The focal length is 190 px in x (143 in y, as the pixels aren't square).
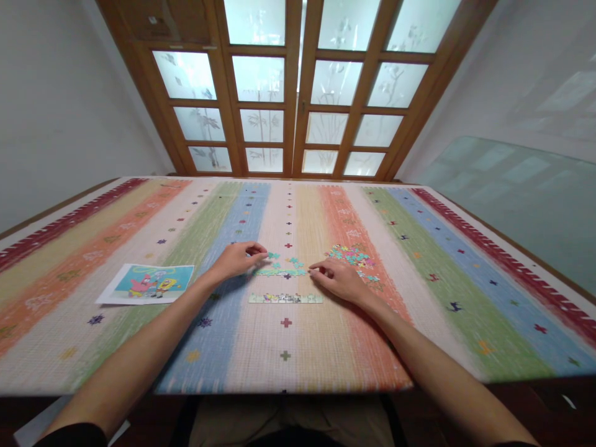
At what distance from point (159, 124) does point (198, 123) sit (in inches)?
14.53

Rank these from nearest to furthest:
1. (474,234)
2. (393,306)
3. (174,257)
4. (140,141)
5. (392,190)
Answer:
(393,306) → (174,257) → (474,234) → (392,190) → (140,141)

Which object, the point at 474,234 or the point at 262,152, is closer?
the point at 474,234

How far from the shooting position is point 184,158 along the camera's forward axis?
2084 mm

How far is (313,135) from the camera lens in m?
2.012

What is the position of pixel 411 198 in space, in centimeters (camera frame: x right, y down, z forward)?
(47.0, -13.6, 82.7)

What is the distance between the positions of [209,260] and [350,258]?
35.6 cm

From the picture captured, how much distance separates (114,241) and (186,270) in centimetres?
26.2

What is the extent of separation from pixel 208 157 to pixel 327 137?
1324mm

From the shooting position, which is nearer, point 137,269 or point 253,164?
point 137,269

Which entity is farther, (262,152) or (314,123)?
(262,152)

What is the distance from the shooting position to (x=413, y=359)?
294 mm

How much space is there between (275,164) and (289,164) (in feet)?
0.545

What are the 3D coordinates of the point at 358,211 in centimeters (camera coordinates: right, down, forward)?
(21.6, -5.4, 70.3)

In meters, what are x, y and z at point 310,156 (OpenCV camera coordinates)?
(0.131, -0.986, 2.165)

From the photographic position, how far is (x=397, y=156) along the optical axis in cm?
217.7

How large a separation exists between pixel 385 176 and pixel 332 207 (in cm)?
201.0

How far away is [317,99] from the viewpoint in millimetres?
1716

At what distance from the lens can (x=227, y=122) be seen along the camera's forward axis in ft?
5.983

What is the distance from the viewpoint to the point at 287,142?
2.036 m

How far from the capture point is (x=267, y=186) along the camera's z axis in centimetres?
83.9

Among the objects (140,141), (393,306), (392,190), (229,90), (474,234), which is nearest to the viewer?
(393,306)

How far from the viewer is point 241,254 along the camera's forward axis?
375 millimetres
